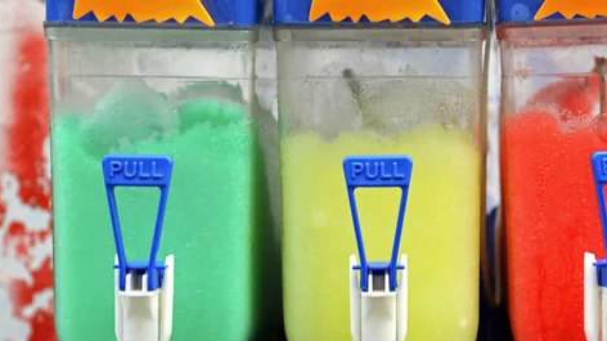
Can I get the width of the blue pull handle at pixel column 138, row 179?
That'd be about 44 millimetres.
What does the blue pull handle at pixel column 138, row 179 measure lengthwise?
106 millimetres, roughly.
